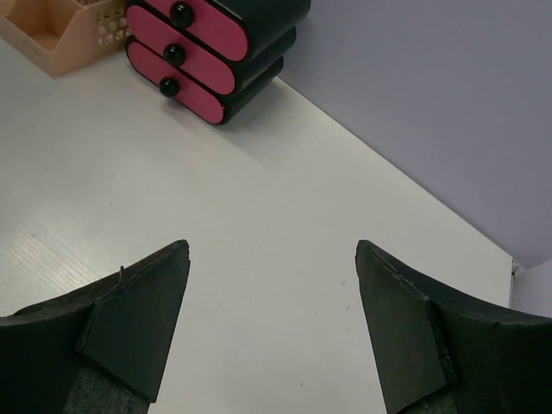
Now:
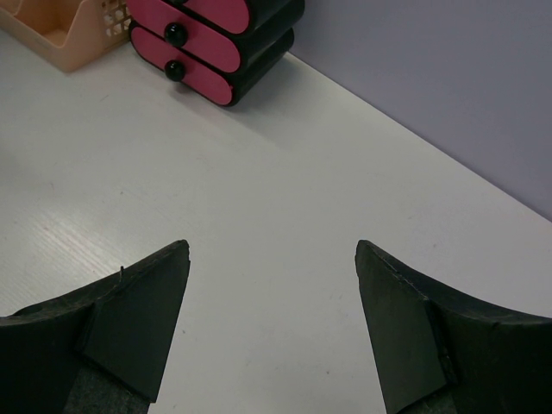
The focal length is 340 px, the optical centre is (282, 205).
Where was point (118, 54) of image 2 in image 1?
[108, 63]
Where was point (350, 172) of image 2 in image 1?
[329, 194]
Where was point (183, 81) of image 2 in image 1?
[176, 97]
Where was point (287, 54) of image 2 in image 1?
[275, 78]
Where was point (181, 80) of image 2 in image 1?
[174, 96]
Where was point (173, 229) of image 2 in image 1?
[161, 242]
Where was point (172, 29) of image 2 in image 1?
[172, 50]
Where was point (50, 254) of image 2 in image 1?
[37, 262]
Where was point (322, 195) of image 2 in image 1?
[302, 215]
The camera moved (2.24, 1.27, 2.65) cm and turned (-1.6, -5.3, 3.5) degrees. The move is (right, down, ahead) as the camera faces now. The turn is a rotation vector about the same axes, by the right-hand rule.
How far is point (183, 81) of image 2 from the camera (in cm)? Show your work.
Match in image 1: (176, 97)
Lens distortion: small
With the camera's turn undone = (176, 97) rotated by (1.6, 5.3, -3.5) degrees = (202, 95)
Disparity in x = 202 - 183 = 19 px
Pixels from centre = 202 - 282 = -80 px
Depth = (focal length · move right - pixels from centre · move ahead) / disparity = (340 · 2.24 - (-80) · 2.65) / 19 = (761.6 - (-212)) / 19 = 973.6 / 19 = 51.2 cm
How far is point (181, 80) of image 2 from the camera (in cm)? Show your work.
Match in image 1: (174, 96)
Lens distortion: small
With the camera's turn undone = (174, 96) rotated by (1.6, 5.3, -3.5) degrees = (200, 94)
Disparity in x = 200 - 181 = 19 px
Pixels from centre = 200 - 282 = -82 px
Depth = (focal length · move right - pixels from centre · move ahead) / disparity = (340 · 2.24 - (-82) · 2.65) / 19 = (761.6 - (-217.3)) / 19 = 978.9 / 19 = 51.5 cm
